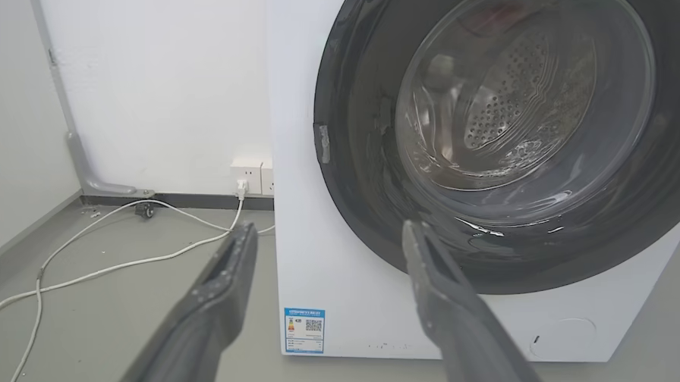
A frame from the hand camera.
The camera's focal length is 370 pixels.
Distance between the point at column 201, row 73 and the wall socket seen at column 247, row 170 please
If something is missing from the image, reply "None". roughly 0.306 metres
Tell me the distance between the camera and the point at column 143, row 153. 1.141 metres from the camera.
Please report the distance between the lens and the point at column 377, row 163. The depth is 0.464 metres.
